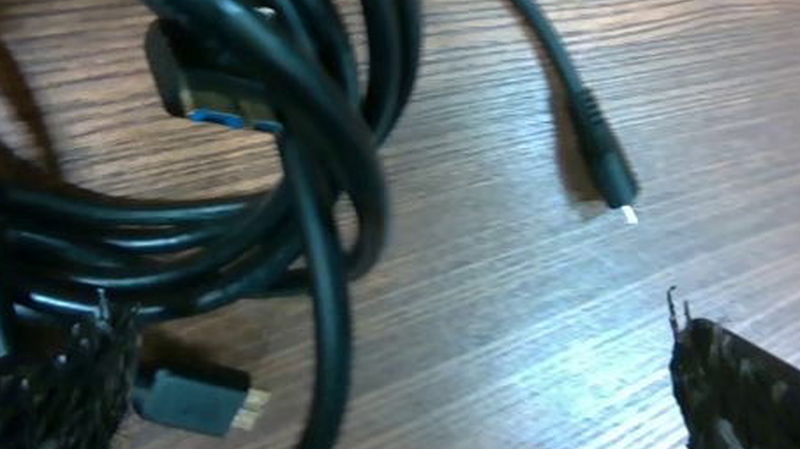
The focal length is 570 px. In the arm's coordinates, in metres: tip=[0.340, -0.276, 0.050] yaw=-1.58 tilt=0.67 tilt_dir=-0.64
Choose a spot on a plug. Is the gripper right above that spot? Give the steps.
Plug: pixel (601, 150)
Going straight down, the gripper lands at: (317, 286)
Error right in the image ≈ 0.091 m
Error up in the image ≈ 0.038 m
Image right, in the arm's axes = (cos(yaw), sin(yaw)) = (cos(-1.58), sin(-1.58)) = (-0.009, -1.000)
Image up, in the arm's axes = (-sin(yaw), cos(yaw)) = (1.000, -0.009)
Move = error right * image right + error up * image up = 0.091 * (-0.009, -1.000) + 0.038 * (1.000, -0.009) = (0.037, -0.091) m
Goal = tip + move = (0.340, -0.276) + (0.037, -0.091) = (0.377, -0.367) m
Length of the move = sqrt(0.037^2 + (-0.091)^2) = 0.098 m
Lined up (within 0.02 m)? 0.098 >= 0.02, so no
